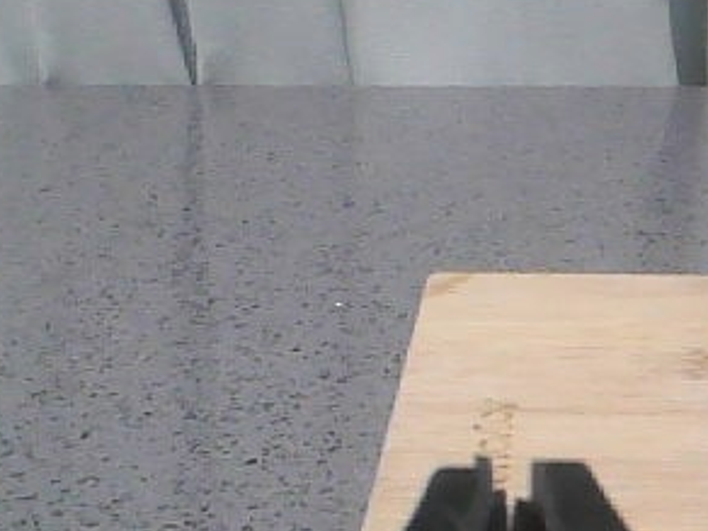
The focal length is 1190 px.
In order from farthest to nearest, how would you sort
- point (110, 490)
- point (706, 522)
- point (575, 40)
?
point (575, 40)
point (110, 490)
point (706, 522)

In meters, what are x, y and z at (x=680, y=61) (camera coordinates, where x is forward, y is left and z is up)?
(0.680, -0.190, 0.120)

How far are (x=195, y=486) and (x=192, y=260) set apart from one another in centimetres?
16.0

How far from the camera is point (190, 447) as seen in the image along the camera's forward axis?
0.32m

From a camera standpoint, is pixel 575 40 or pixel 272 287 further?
pixel 575 40

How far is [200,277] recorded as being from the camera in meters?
0.43

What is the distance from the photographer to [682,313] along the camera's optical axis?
342 millimetres

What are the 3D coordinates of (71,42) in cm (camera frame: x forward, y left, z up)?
(70.2, 15.8, 12.6)

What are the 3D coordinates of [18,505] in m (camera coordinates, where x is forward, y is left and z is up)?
(0.300, 0.080, -0.058)

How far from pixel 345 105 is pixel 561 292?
0.32 metres

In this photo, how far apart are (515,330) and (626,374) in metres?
0.04

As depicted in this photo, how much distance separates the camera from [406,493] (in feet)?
0.87

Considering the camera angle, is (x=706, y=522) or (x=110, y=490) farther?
(x=110, y=490)

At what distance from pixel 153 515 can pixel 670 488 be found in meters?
0.12

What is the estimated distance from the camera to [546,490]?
0.369ft

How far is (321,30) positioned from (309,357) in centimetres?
35.8

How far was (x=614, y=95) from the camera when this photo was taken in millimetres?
662

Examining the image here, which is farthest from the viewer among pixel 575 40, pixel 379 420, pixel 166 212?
pixel 575 40

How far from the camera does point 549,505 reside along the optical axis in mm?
109

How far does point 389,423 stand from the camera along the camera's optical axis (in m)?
0.33

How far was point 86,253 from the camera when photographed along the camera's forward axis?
1.516 ft

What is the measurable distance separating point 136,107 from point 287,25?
0.312 ft

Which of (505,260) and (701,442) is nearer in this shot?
(701,442)
